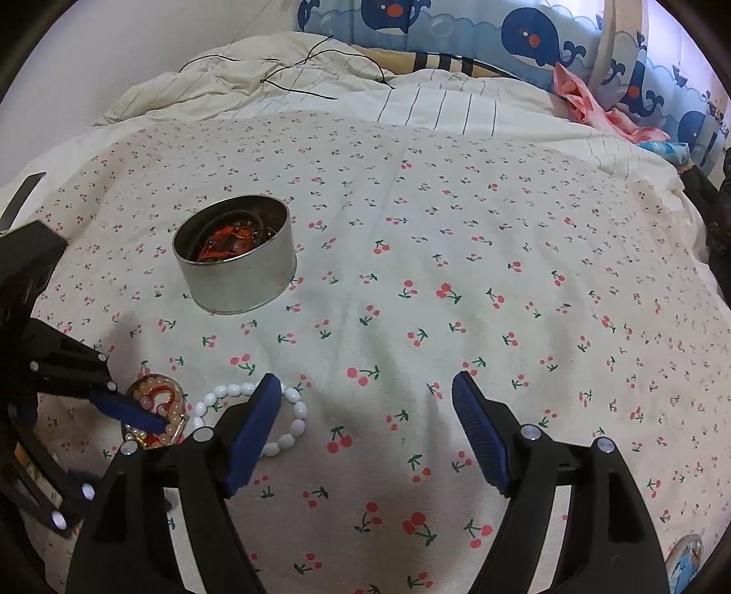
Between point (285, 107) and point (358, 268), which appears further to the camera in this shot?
point (285, 107)

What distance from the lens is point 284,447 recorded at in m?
0.136

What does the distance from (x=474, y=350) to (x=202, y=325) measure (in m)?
0.190

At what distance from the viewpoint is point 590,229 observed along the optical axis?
24.9cm

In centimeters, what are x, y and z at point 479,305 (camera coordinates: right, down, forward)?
(7.9, -0.1, 18.7)

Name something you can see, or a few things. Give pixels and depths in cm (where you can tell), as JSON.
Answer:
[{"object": "striped duvet", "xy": [434, 109], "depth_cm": 44.4}, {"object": "black cable", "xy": [299, 63]}, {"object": "tin", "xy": [238, 278], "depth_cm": 17.7}, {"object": "bracelet", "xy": [228, 391]}]

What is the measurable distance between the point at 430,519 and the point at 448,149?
408 millimetres

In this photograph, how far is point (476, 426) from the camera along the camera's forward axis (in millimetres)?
88

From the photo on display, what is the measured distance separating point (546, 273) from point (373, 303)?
0.153 m

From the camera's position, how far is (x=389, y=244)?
226 mm

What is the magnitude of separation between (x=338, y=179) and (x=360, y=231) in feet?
0.373

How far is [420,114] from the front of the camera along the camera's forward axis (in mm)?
447

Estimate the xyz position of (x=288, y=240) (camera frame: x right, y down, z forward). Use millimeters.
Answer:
(-58, -50, 200)

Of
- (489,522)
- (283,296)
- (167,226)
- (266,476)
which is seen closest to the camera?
(489,522)

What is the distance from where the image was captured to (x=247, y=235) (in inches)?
8.27

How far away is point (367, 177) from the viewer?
0.988 ft

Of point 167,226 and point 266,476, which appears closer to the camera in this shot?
point 266,476

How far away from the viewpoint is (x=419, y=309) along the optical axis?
186mm
